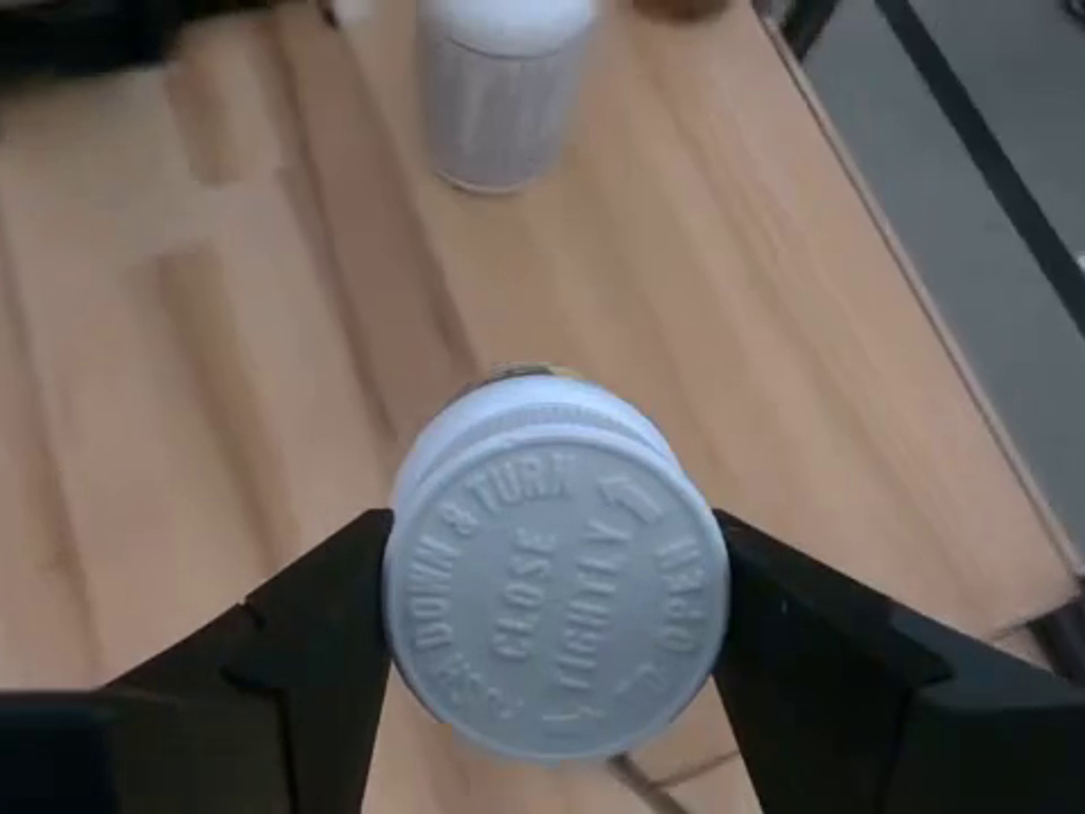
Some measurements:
the white cap located at x=557, y=566 breadth (inches) = 1.7
shallower of the white cap located at x=557, y=566 and the small white bottle located at x=500, y=46 = white cap
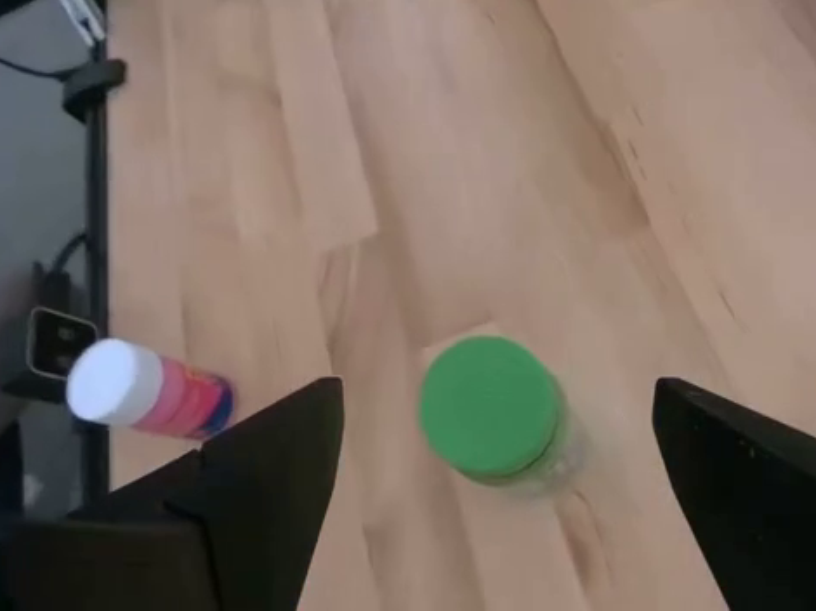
the pink bottle breadth (inches) = 1.4
